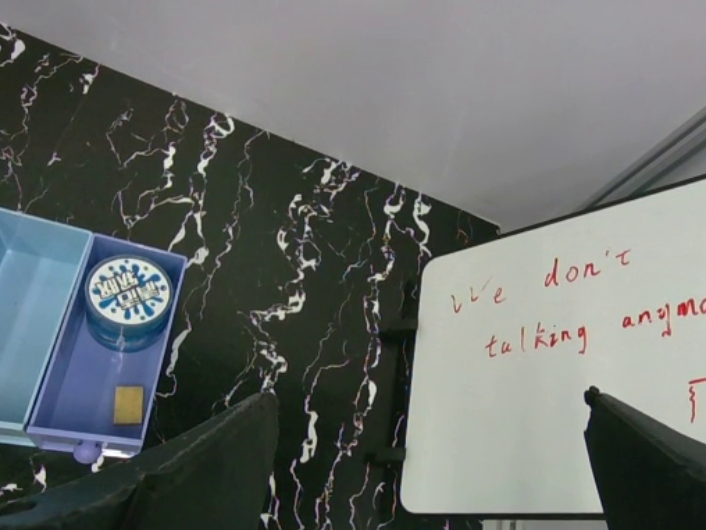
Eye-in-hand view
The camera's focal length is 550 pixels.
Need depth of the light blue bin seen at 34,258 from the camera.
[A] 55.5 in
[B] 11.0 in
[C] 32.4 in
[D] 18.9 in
[D] 18.9 in
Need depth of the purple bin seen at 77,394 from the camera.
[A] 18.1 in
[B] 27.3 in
[A] 18.1 in
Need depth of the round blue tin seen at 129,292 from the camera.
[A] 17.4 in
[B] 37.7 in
[A] 17.4 in
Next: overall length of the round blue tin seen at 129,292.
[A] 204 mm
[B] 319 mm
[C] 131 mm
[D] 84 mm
[D] 84 mm
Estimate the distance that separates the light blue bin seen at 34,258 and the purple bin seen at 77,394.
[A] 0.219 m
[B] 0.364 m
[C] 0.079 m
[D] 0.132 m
[D] 0.132 m
